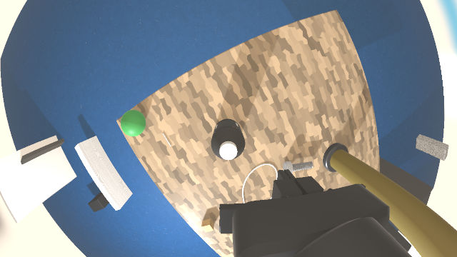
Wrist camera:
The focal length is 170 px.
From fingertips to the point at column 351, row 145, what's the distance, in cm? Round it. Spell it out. Forty-four centimetres
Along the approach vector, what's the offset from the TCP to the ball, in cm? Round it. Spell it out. Twenty-one centimetres
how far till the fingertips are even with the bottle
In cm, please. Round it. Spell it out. Fifteen centimetres
